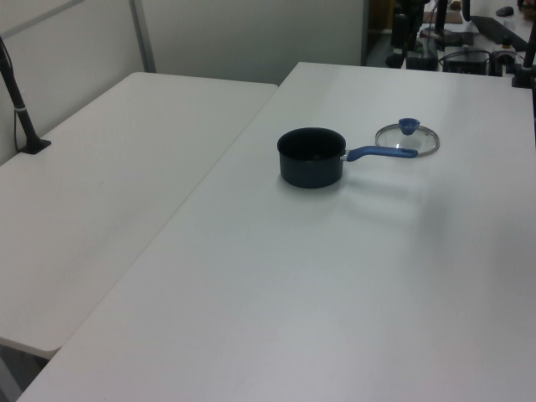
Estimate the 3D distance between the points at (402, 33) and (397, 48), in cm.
4.0
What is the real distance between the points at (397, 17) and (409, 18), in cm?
3.3
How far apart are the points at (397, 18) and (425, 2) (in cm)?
6.7
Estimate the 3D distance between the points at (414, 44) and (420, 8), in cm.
7.3
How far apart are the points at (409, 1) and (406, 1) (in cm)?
0.5
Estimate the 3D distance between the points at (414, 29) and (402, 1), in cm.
11.2
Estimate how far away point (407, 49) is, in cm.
111.1
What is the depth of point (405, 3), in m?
0.984
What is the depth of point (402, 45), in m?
0.993
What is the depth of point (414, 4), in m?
0.981
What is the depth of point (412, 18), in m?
1.010
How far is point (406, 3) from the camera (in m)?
0.983
